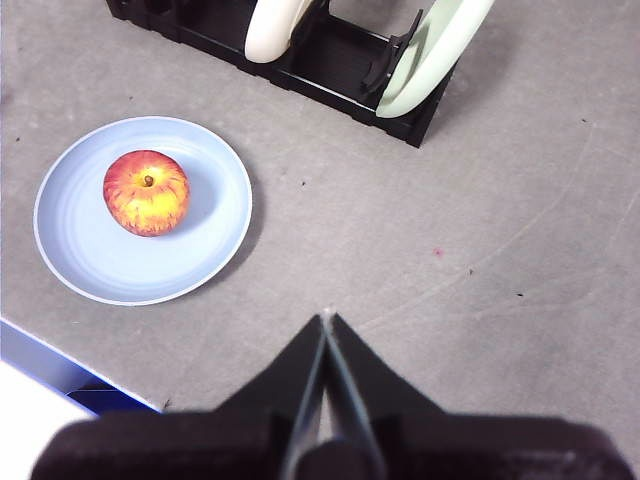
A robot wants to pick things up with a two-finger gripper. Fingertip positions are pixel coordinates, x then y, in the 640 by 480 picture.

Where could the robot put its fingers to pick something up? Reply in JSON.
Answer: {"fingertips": [[103, 220], [195, 173]]}

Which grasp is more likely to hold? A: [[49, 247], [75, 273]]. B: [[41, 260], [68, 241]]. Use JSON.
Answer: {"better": "B", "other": "too_narrow"}

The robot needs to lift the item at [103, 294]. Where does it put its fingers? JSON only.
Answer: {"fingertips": [[42, 271], [81, 249]]}

